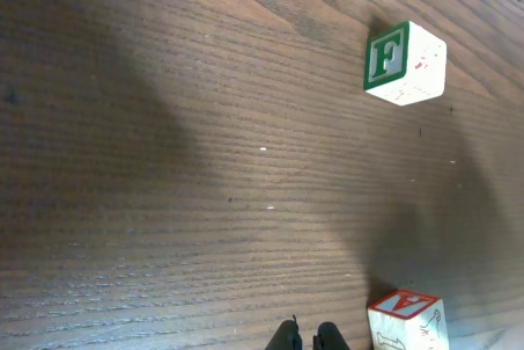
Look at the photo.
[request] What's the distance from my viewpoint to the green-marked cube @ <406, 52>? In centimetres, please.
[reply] The camera sees the green-marked cube @ <406, 52> at a depth of 18.2 cm.
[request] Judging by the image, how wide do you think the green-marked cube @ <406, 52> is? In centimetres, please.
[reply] The span of the green-marked cube @ <406, 52> from edge to edge is 4.2 cm.
